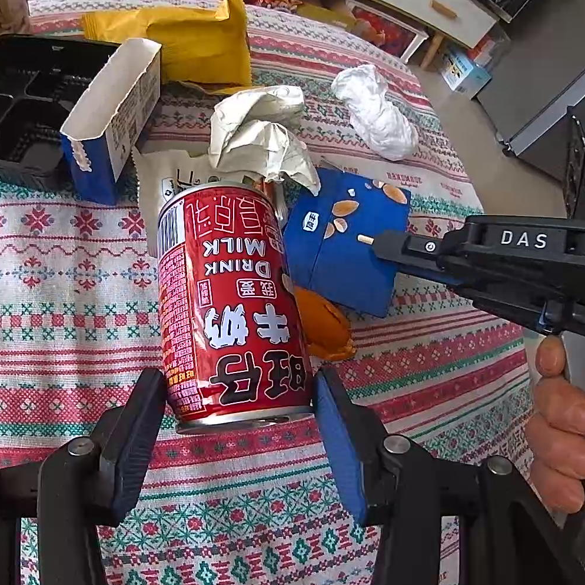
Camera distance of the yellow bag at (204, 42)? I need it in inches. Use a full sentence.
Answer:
The distance between the lens and the yellow bag at (204, 42) is 8.8 inches.
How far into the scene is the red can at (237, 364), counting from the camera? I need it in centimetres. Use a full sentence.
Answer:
From the viewpoint of this photo, the red can at (237, 364) is 9.8 centimetres away.
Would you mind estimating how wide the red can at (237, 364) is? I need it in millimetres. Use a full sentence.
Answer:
To grasp the red can at (237, 364), the gripper must open about 40 millimetres.
